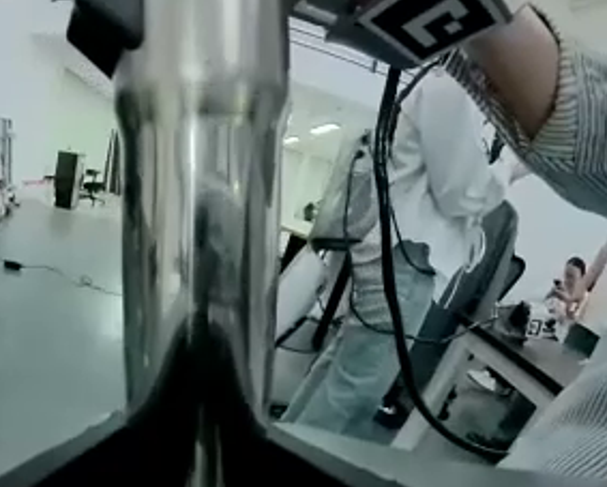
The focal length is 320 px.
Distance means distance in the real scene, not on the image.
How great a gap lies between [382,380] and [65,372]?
122.9 cm

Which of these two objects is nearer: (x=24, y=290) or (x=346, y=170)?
(x=346, y=170)

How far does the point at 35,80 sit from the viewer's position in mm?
3418

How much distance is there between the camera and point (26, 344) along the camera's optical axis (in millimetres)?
1073

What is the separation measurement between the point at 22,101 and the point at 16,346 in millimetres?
4276

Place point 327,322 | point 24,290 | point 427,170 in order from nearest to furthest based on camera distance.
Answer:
1. point 427,170
2. point 24,290
3. point 327,322

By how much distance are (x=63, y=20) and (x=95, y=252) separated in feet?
11.395

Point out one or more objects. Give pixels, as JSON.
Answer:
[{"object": "chrome wand", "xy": [204, 146]}]

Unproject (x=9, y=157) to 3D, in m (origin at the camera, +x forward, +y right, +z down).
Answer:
(3.148, -3.868, -1.293)

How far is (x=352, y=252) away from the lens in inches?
36.46

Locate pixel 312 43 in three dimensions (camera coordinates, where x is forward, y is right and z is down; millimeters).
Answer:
(4298, 256, -2758)

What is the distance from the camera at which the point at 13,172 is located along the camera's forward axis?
11.215 ft

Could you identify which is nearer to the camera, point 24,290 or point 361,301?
point 361,301

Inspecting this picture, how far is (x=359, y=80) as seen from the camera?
15.071 ft

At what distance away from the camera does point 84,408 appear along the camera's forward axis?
3.066 feet

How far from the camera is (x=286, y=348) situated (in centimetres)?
212.3

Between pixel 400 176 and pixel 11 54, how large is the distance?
4831 millimetres

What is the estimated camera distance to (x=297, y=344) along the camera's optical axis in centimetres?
224.4
